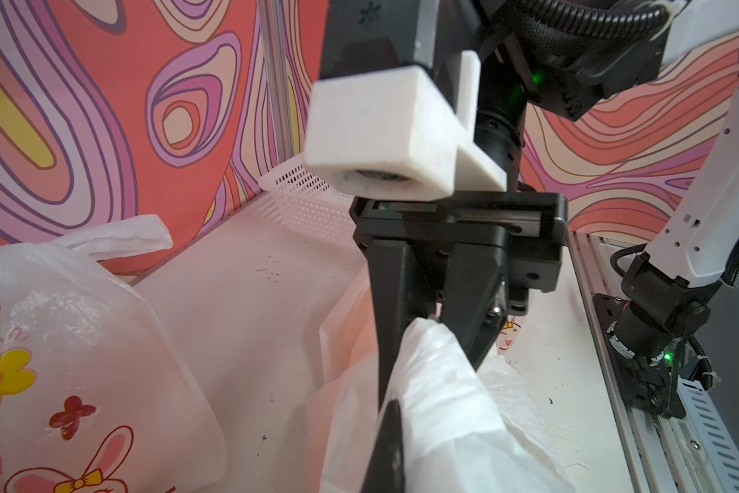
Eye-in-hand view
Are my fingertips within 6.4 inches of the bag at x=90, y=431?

no

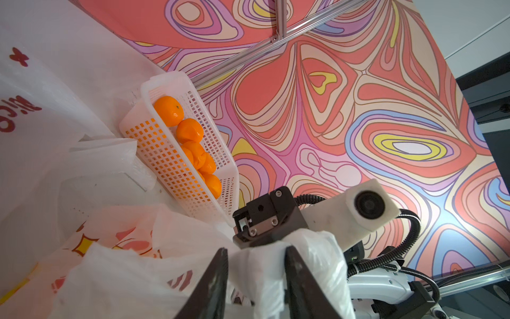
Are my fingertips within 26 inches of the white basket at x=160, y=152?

yes

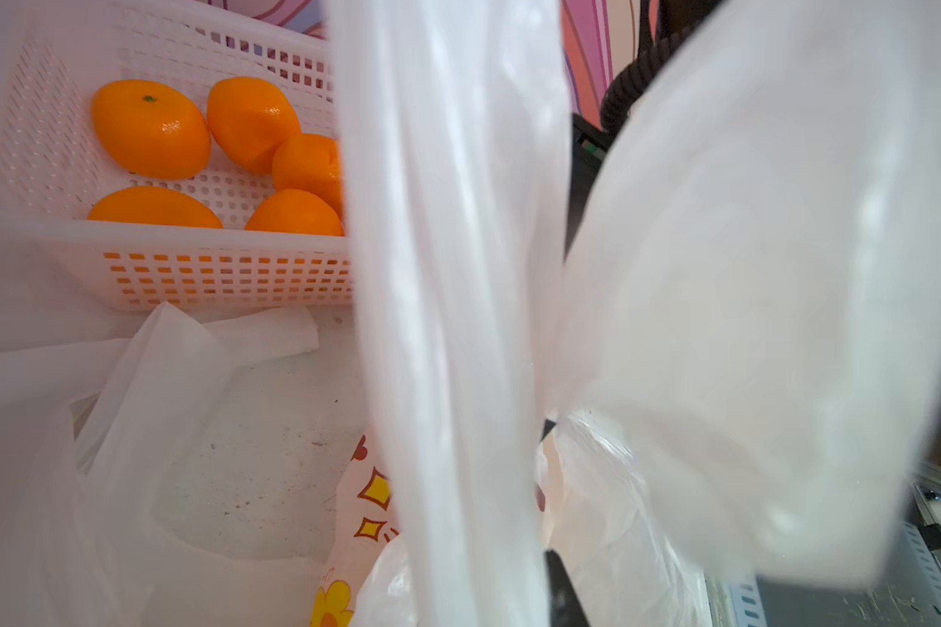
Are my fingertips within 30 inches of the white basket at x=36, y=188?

yes

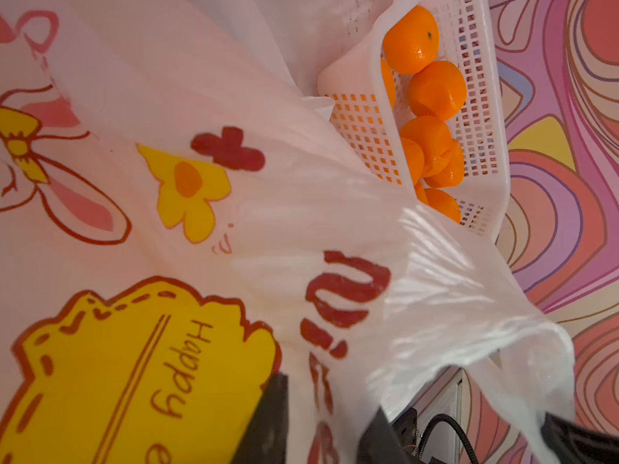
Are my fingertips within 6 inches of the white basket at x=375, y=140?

no

